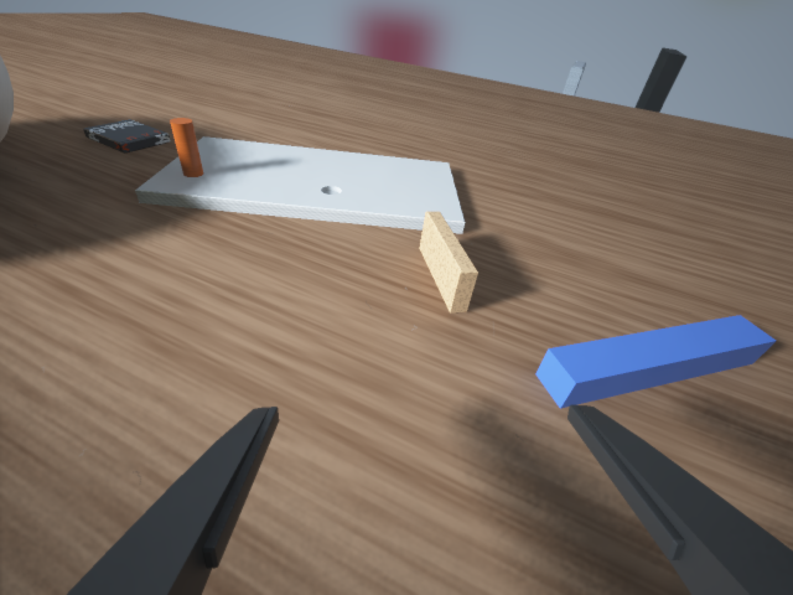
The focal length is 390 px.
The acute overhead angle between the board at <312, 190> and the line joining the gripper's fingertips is 2°.
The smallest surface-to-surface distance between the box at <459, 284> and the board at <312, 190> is 0.023 metres.
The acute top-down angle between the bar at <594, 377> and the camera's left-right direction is 17°.
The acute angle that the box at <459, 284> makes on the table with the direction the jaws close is 79°.
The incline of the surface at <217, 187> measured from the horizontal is 0°.
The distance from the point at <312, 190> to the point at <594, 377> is 0.208 metres.
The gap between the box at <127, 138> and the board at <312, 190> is 0.030 metres.
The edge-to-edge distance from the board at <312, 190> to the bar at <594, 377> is 0.118 metres.
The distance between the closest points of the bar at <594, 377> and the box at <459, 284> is 0.045 metres.
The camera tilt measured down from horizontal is 39°.
